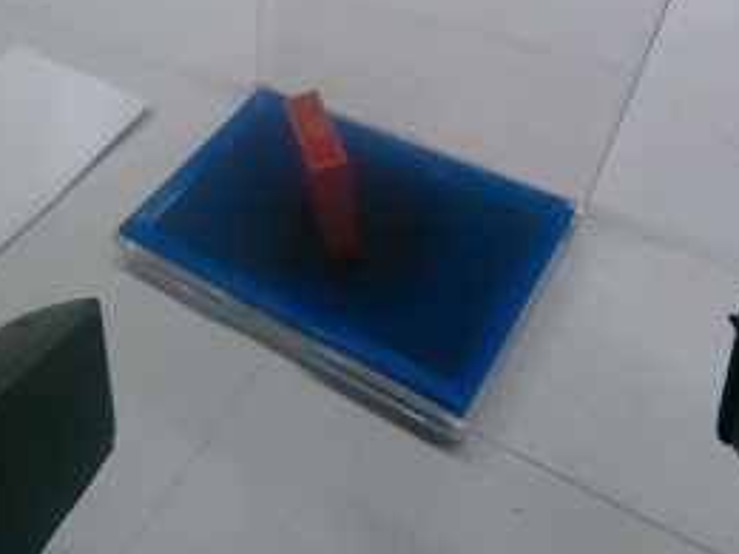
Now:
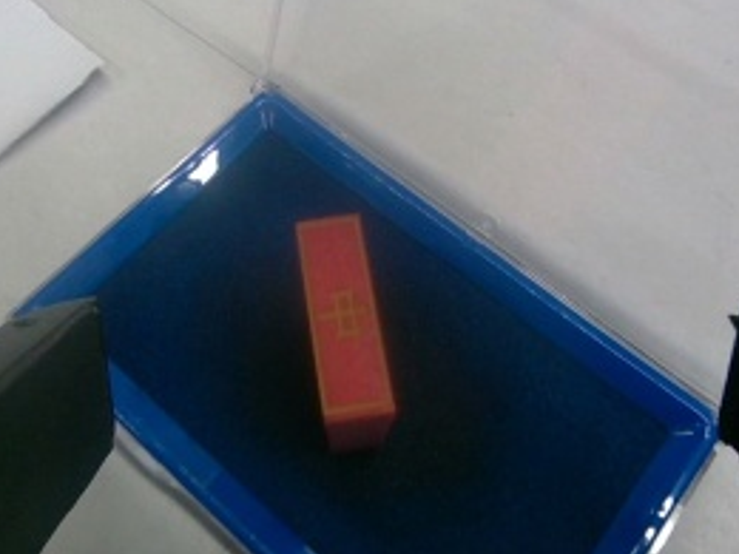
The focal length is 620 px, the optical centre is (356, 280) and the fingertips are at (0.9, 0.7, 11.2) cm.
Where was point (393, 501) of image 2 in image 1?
[374, 283]
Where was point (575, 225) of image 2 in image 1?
[474, 139]
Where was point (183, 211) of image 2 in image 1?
[218, 160]
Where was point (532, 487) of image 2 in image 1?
[460, 262]
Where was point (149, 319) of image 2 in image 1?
[203, 218]
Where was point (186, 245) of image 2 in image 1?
[222, 177]
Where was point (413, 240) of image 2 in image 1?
[365, 152]
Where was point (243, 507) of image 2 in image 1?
[279, 300]
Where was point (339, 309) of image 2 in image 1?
[312, 127]
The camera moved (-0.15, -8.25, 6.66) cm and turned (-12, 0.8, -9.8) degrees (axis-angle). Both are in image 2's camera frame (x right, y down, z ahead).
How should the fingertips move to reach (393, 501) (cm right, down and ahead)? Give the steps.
Same point in image 1: (374, 283)
Lens distortion: small
With the camera's turn undone = (374, 283) rotated by (12, -0.8, 9.8) degrees = (376, 154)
Parallax in y = 154 - 501 = -347 px
Pixels from centre = 154 - 280 = -126 px
Depth = (focal length × move down - pixels from centre × move ahead) / parallax = (620 × (-8.25) - (-126) × 6.66) / (-347) = (-5115 - (-839.16)) / (-347) = -4275.84 / (-347) = 12.3 cm
Right of the camera = (x - centre x) × depth / focal length = (393 - 356) × 12.3 / 620 = 0.7 cm
Down from the camera = (y - centre y) × depth / focal length = (501 - 280) × 12.3 / 620 = 4.4 cm
Offset = (right, down, depth) - fingertips = (0.7, 4.4, 12.3) - (0.9, 0.7, 11.2) = (-0.2, 3.7, 1.1) cm
Would closing now pinch that exact spot? no
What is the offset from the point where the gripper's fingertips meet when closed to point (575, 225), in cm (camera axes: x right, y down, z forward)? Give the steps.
Same point in image 1: (474, 139)
Lens distortion: small
With the camera's turn undone = (474, 139) rotated by (12, -0.8, 9.8) degrees = (508, 18)
Parallax in y = 18 - 225 = -207 px
Pixels from centre = 18 - 280 = -262 px
Depth = (focal length × move down - pixels from centre × move ahead) / parallax = (620 × (-8.25) - (-262) × 6.66) / (-207) = (-5115 - (-1744.92)) / (-207) = -3370.08 / (-207) = 16.3 cm
Right of the camera = (x - centre x) × depth / focal length = (575 - 356) × 16.3 / 620 = 5.8 cm
Down from the camera = (y - centre y) × depth / focal length = (225 - 280) × 16.3 / 620 = -1.4 cm
Offset = (right, down, depth) - fingertips = (5.8, -1.4, 16.3) - (0.9, 0.7, 11.2) = (4.9, -2.1, 5.1) cm
Would closing now pinch that exact spot? no
